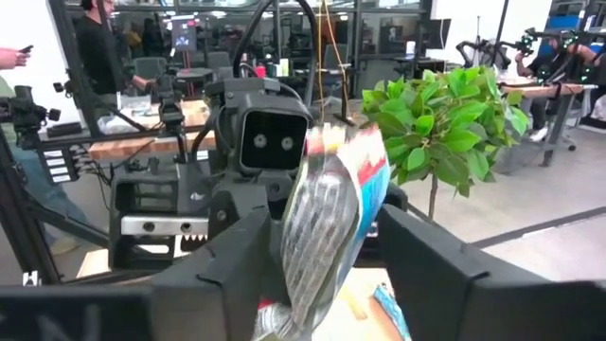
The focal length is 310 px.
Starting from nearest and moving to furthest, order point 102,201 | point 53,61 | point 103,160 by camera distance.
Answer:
point 103,160, point 102,201, point 53,61

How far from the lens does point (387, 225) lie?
0.318ft

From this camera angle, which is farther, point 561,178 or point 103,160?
point 561,178

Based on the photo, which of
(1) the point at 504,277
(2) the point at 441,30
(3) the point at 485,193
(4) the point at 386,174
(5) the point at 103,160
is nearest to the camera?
(1) the point at 504,277

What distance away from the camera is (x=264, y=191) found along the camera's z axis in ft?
0.606

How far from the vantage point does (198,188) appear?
20.2 cm

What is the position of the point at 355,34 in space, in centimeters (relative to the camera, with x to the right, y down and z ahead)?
(82.1, -202.0, 466.6)

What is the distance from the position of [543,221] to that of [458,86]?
8.182 feet

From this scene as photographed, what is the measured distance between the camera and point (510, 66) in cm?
317.5

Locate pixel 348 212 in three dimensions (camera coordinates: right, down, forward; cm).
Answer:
(1.3, 1.3, 8.7)

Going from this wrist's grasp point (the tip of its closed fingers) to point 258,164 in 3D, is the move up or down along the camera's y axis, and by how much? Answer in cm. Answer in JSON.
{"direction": "up", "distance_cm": 2.1}

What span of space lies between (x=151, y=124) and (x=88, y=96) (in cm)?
40.1

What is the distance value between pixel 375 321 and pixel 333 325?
0.248 ft

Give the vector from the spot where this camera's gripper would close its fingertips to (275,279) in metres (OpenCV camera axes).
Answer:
(-0.021, 0.028, 0.019)

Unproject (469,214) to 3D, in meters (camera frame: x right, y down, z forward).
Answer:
(1.307, 0.362, 2.393)

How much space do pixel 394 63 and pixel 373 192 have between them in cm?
464.7

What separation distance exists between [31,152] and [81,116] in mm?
312

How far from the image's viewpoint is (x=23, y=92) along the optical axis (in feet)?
4.625

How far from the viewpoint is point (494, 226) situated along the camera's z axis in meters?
2.240

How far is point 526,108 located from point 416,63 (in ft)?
5.032

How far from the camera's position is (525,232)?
2157mm

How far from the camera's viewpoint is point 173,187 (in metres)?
0.192

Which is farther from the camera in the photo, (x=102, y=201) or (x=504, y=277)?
(x=102, y=201)

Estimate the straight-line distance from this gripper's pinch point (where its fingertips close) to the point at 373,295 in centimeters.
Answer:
56.4

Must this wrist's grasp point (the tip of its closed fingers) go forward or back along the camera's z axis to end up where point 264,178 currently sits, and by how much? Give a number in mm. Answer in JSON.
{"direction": "forward", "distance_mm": 93}

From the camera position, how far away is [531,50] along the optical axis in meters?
3.046

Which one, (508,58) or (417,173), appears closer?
(417,173)
